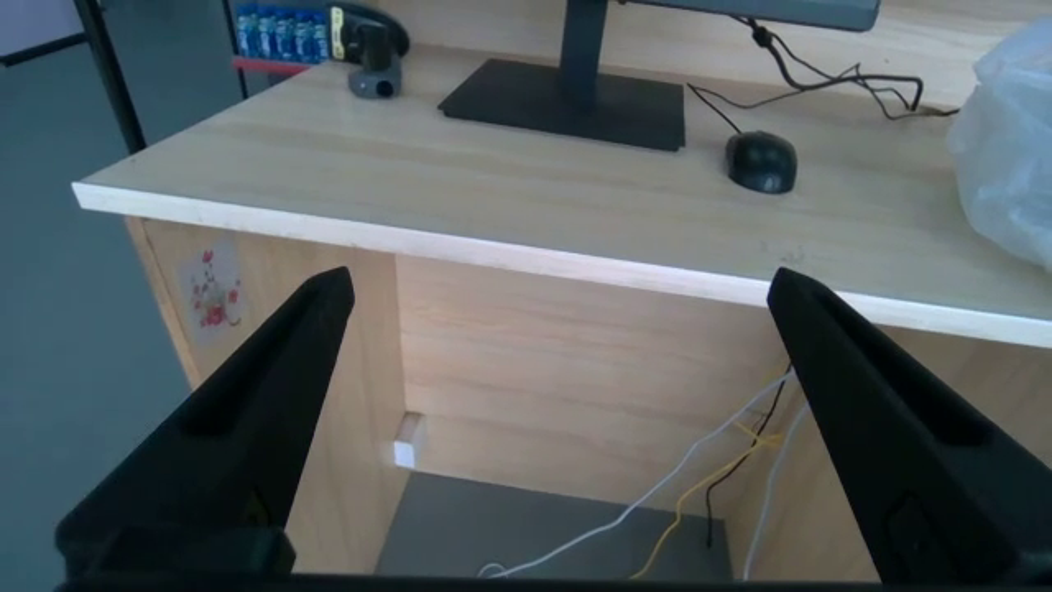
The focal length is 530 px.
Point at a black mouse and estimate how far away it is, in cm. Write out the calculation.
Pixel: (761, 153)
Endpoints: (727, 162), (796, 162)
Apparent span = 796 - 727 = 69 px
True span ≈ 5.2 cm
Distance from the camera = focal length * true span / apparent span = 530 * 5.2 / 69 = 39.9 cm
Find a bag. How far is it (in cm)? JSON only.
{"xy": [998, 140], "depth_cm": 37.0}
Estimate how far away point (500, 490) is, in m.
1.177
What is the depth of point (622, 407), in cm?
101.5
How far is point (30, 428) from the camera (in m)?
1.322
